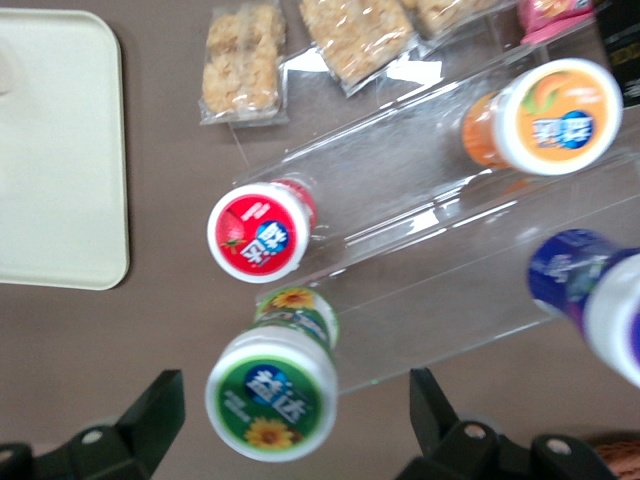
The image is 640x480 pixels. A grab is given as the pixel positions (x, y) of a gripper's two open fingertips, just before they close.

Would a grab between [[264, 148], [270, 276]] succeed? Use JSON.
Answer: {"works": false, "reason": "blocked"}

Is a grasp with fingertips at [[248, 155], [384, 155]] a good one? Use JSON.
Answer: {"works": false, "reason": "slips"}

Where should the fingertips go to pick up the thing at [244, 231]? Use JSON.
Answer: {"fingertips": [[206, 218], [331, 209]]}

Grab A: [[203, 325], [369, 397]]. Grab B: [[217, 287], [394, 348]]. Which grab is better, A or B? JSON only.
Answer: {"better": "A", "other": "slips"}

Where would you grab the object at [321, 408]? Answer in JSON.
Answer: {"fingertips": [[208, 340], [358, 396]]}

